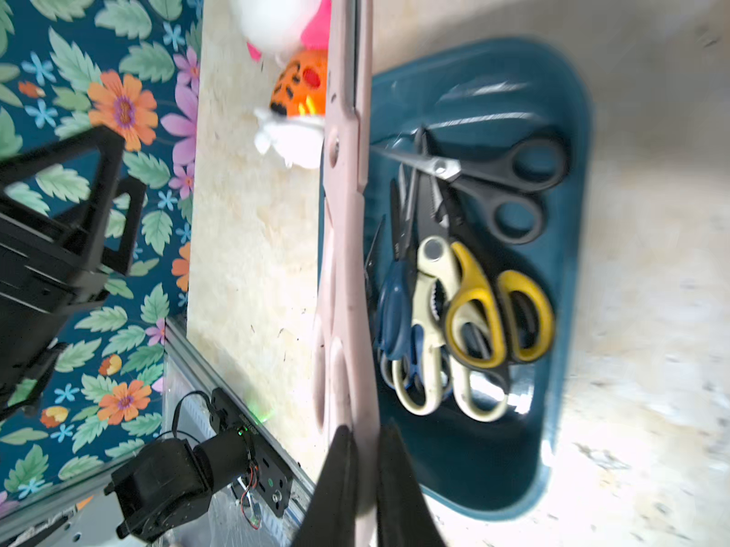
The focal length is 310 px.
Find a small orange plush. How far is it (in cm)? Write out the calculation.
Location: (299, 90)
Edge pixels: (297, 116), (298, 52)
Span in pixels = √((298 - 297)² + (116 - 52)²) = 64 px
Physical span ≈ 5.2 cm
Depth = focal length × physical span / span in pixels = 310 × 5.2 / 64 = 25.2 cm
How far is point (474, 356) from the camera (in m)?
0.209
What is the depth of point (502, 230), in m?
0.210
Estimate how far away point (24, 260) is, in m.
0.151
